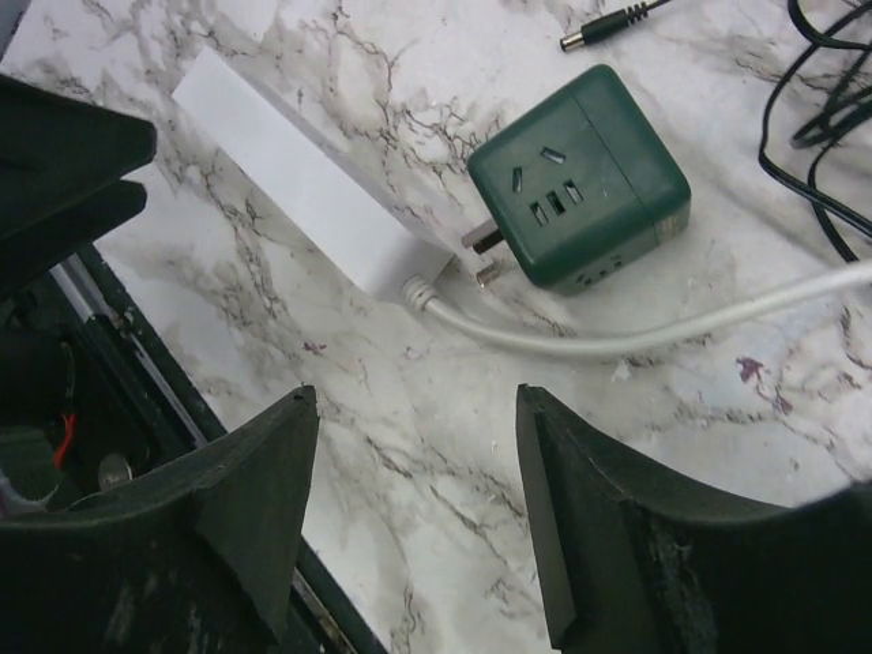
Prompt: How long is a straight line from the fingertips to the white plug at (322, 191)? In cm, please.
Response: 11.4

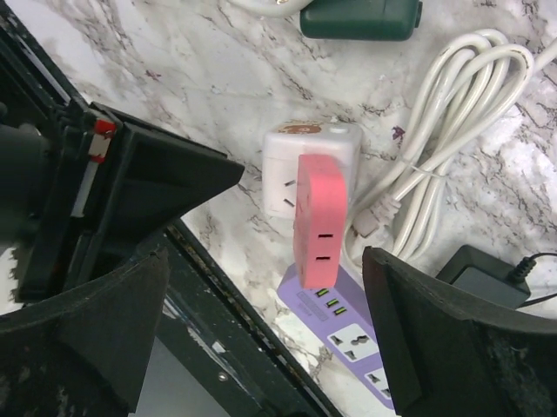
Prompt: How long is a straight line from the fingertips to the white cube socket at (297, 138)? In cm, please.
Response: 8.4

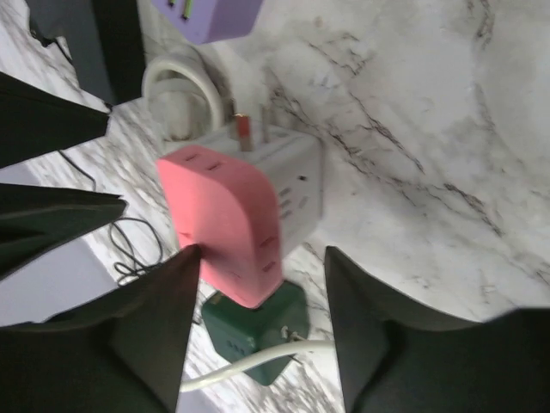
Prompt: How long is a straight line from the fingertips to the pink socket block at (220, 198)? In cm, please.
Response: 3.9

